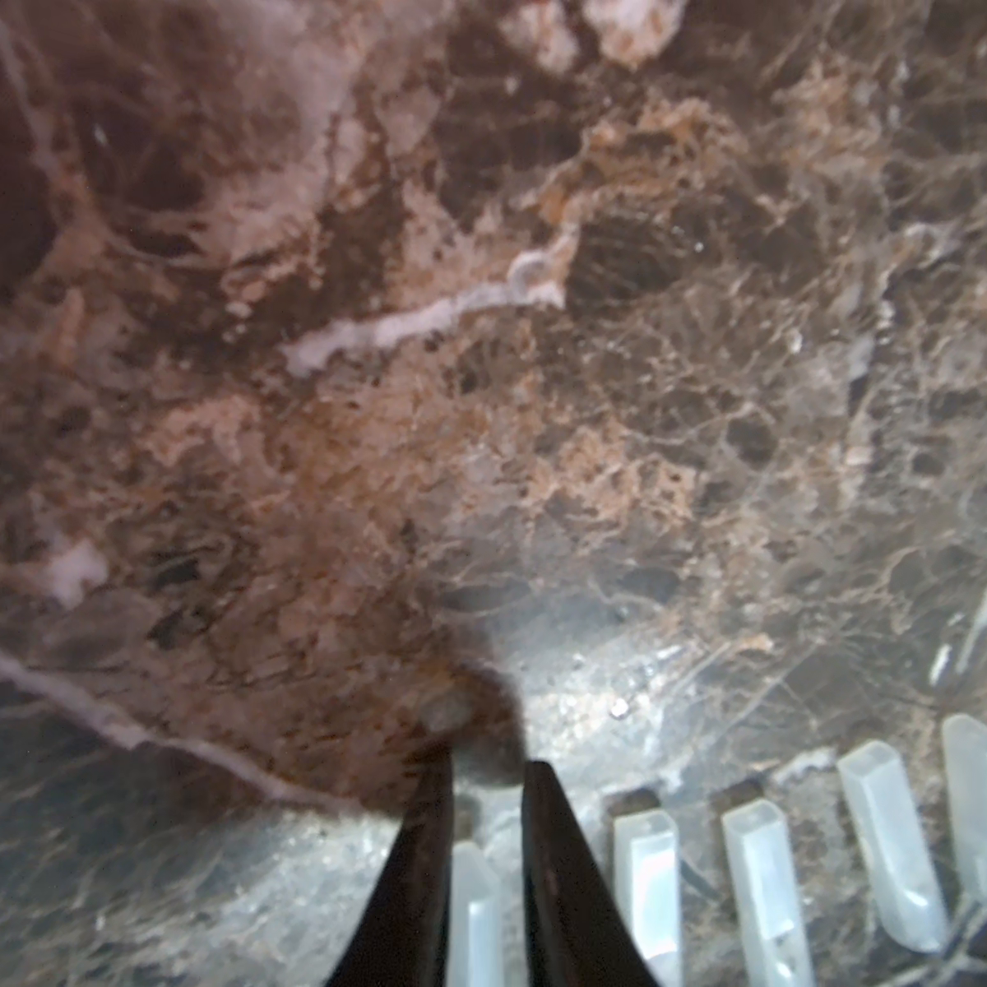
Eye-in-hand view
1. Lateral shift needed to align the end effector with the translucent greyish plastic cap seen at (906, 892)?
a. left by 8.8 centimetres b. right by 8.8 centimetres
b
